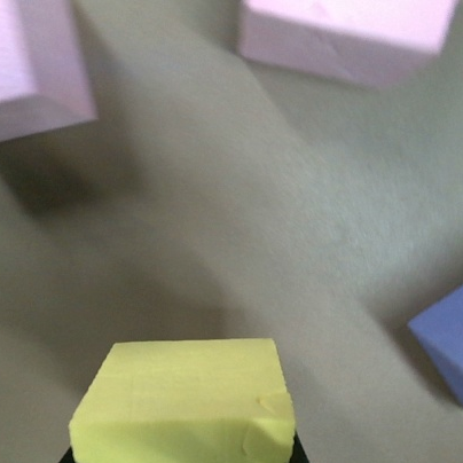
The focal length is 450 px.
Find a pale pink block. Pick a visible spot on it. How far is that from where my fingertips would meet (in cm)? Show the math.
Where the fingertips would meet: at (190, 438), depth: about 16.4 cm
Pale pink block: at (366, 42), depth: about 14.4 cm
Ahead = object depth - fingertip depth = 14.4 - 16.4 = -2.0 cm
Right of the fingertips: about 5.9 cm
Down from the fingertips: about -13.6 cm
Straight-line distance = sqrt(ahead^2 + right^2 + down^2) = sqrt((-2.0)^2 + 5.9^2 + (-13.6)^2) = 15.0 cm
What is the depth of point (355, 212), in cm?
20.4
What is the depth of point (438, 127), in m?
0.20
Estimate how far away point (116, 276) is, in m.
0.21
